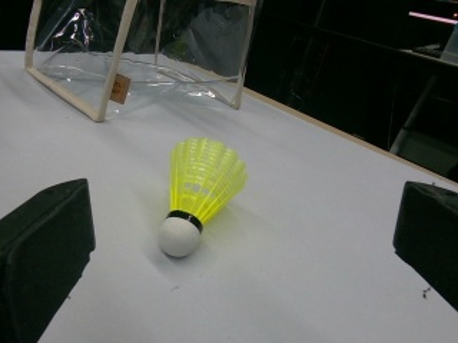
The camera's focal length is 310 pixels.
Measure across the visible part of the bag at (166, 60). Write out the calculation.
True size ≈ 32.2 cm
Edges: (26, 60), (245, 60)
Apparent size = 245 − 26 = 219 px
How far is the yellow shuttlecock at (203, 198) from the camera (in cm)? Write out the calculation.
True size ≈ 7.7 cm
Edges: (196, 246), (212, 140)
Apparent size = √((212 − 196)² + (246 − 140)²) = 107 px
Depth = focal length × true size / apparent size = 310 × 7.7 / 107 = 22.3 cm
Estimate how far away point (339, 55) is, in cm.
175.9
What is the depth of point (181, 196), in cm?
21.4
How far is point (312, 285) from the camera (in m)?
0.211
